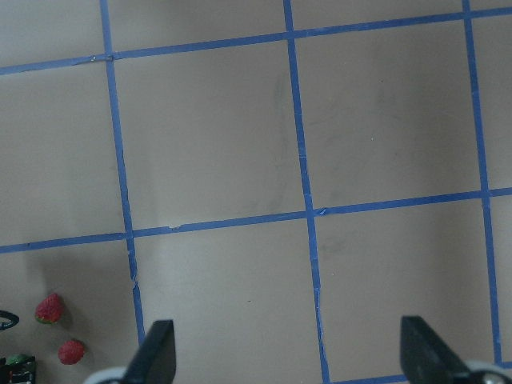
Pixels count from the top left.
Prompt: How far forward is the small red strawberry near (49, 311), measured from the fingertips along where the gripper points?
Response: about 30.1 cm

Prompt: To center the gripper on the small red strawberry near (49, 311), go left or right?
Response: left

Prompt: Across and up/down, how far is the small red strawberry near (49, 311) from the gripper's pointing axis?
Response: left: 28.2 cm / down: 12.7 cm

